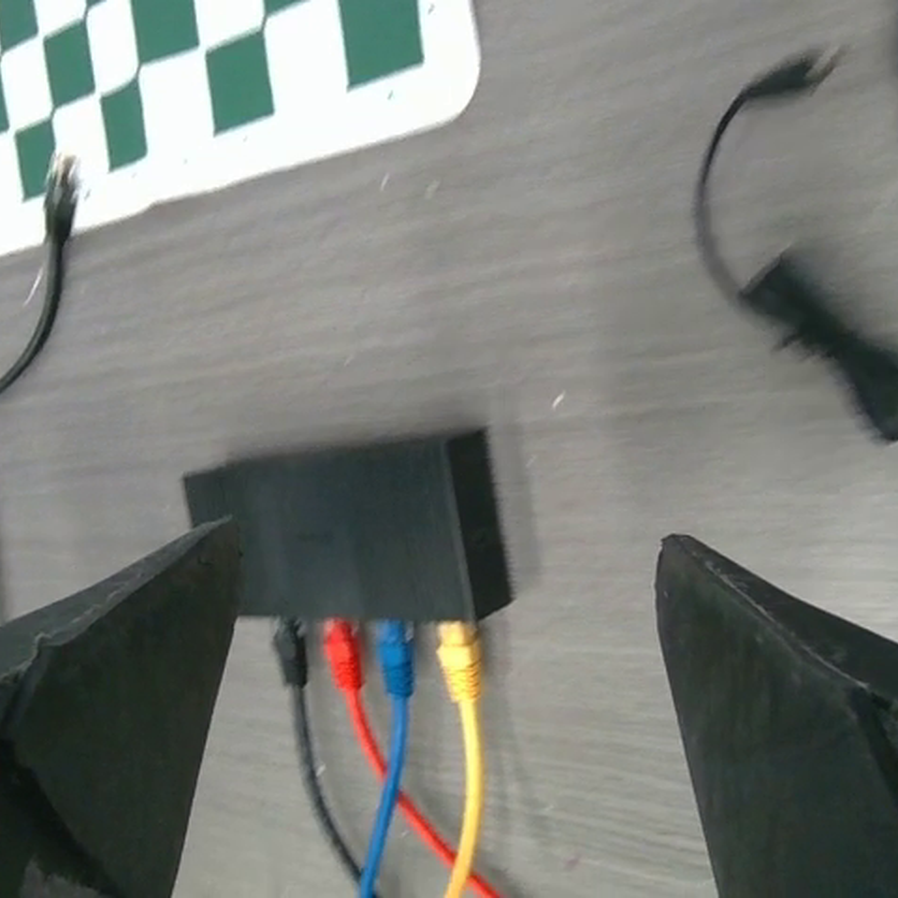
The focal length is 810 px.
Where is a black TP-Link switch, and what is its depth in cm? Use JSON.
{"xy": [365, 519], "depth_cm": 30.3}
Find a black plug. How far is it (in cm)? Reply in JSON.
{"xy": [895, 391], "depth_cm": 21.5}
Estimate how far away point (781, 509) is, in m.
0.250
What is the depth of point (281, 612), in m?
0.333
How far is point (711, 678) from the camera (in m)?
0.114
